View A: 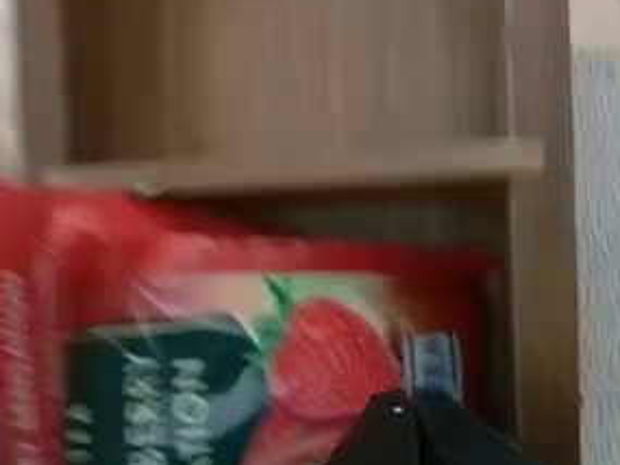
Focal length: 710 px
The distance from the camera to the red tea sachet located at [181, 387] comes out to ten centimetres.
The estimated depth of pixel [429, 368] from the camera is ten centimetres.
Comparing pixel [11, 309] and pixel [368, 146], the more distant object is pixel [368, 146].
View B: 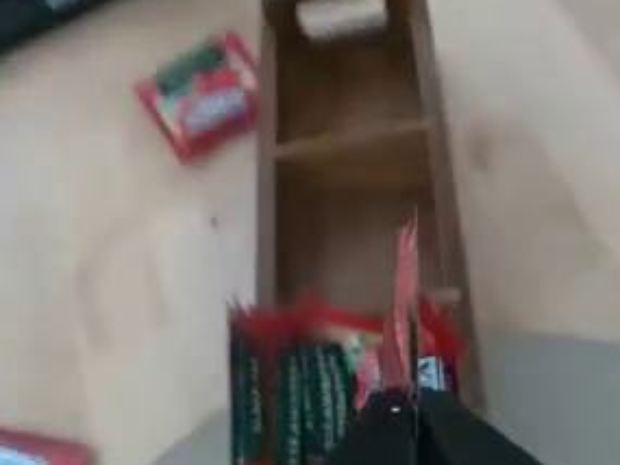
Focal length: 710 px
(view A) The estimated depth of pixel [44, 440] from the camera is ten centimetres.
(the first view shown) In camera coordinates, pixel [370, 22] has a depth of fourteen centimetres.
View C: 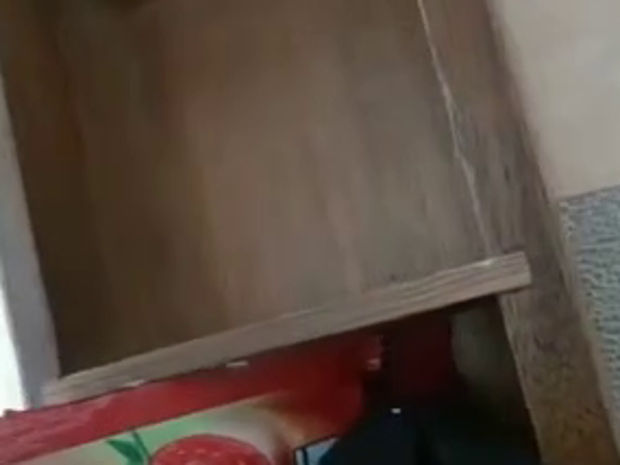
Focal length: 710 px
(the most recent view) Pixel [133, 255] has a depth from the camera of thirteen centimetres.
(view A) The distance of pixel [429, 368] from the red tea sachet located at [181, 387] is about four centimetres.
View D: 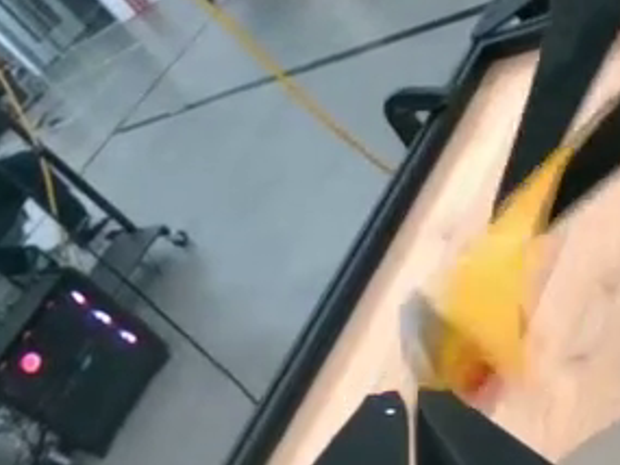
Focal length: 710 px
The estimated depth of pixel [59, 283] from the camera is two hundred thirty-nine centimetres.
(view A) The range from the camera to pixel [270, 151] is fifteen centimetres.
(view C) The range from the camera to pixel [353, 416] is ten centimetres.
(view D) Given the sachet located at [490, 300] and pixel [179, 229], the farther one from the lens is pixel [179, 229].
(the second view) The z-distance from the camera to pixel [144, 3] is forty-five centimetres.
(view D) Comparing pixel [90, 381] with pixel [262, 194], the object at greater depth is pixel [262, 194].
